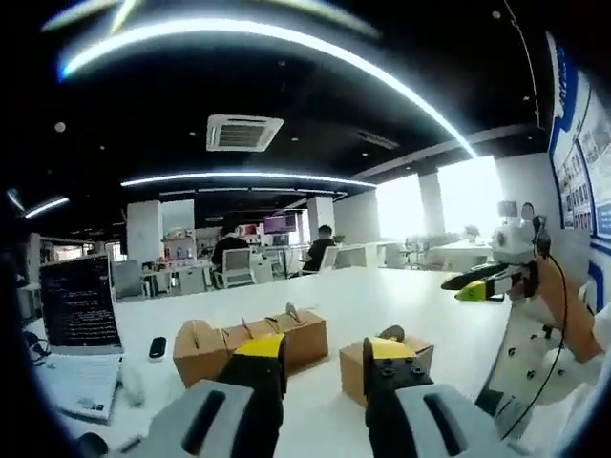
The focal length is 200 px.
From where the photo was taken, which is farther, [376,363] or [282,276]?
[282,276]

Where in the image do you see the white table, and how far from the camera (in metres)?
(382, 296), 0.735 metres

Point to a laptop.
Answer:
(79, 305)

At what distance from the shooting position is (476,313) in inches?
15.99

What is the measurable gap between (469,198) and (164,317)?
4895 mm

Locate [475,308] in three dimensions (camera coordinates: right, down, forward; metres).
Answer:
(0.451, 0.184, 0.436)

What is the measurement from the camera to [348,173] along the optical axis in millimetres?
4835

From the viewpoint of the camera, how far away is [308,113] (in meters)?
2.336

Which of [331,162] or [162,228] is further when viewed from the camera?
[331,162]

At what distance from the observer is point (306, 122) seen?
2558mm

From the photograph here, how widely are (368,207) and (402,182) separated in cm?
117.1

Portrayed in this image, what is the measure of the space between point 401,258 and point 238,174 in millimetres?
4051

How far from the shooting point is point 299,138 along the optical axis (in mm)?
2995

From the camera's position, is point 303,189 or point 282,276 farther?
point 303,189

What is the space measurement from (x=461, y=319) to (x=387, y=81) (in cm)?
206.8

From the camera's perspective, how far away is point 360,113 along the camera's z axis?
2.421 meters

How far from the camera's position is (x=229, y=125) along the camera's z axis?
1.915 meters

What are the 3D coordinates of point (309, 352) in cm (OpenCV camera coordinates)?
(-2.1, 20.8, 35.1)

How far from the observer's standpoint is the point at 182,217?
10.893 ft
